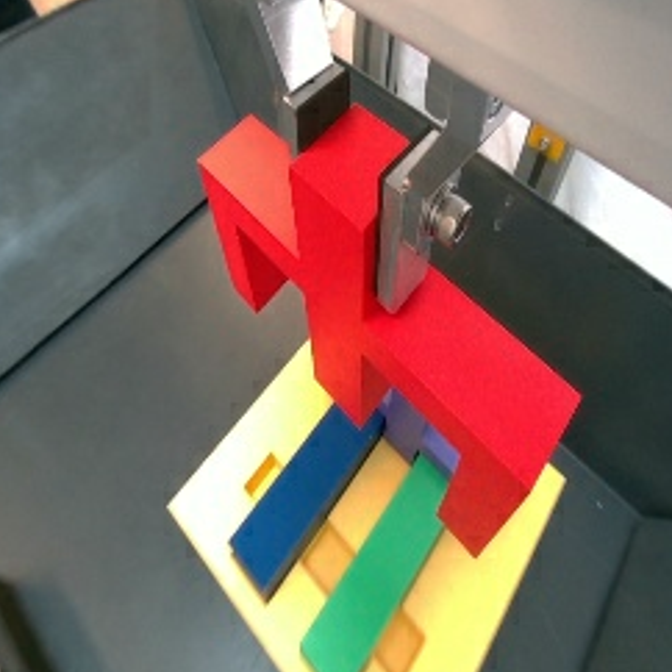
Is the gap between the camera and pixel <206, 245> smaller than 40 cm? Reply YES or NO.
NO.
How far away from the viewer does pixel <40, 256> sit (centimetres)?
About 45.4 cm.
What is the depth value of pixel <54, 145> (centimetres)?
Around 46.1 cm.
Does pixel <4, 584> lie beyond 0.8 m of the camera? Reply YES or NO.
NO.
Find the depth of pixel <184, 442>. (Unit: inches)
Looks like 16.5 in.
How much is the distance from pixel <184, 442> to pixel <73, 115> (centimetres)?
30.1 cm or so.
